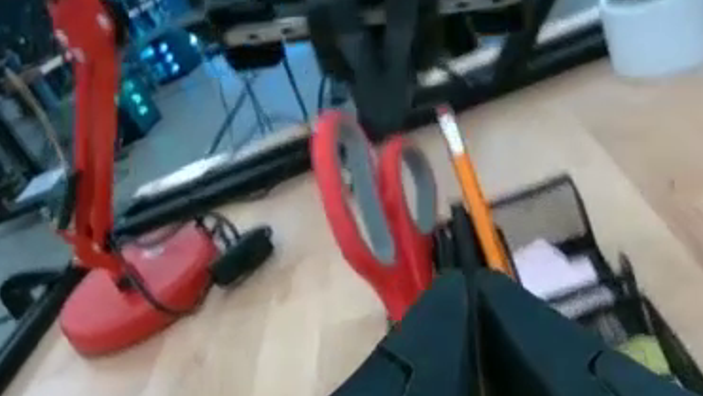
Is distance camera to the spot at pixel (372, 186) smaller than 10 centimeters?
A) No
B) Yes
A) No

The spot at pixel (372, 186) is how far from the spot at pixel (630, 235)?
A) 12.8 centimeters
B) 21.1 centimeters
B) 21.1 centimeters

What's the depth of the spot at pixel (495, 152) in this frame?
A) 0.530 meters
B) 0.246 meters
A) 0.530 meters

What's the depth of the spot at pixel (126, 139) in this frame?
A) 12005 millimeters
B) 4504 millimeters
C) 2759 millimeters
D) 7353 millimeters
B) 4504 millimeters

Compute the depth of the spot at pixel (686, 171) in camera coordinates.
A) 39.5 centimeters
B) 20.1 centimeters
A) 39.5 centimeters

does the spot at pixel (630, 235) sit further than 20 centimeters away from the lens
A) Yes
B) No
A) Yes

